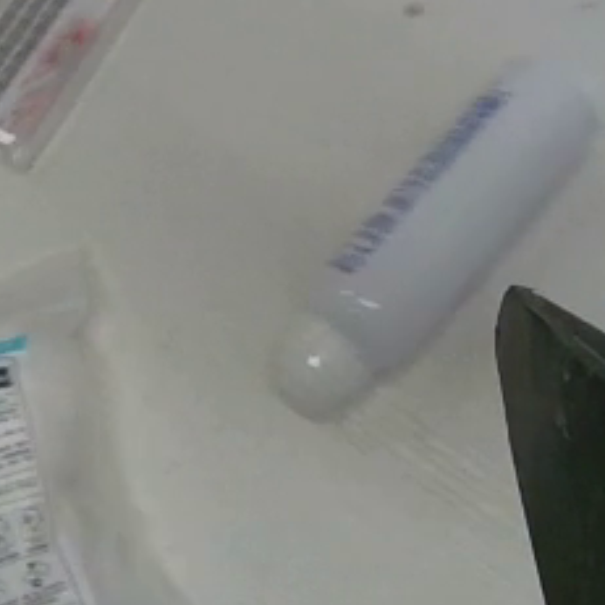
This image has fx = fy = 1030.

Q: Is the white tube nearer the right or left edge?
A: right
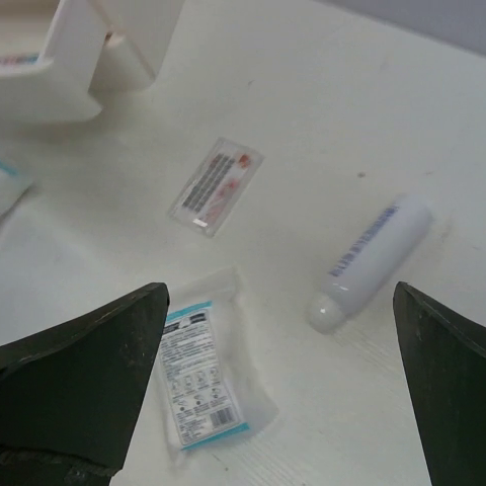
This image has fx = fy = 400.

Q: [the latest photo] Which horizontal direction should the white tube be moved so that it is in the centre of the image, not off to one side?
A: left
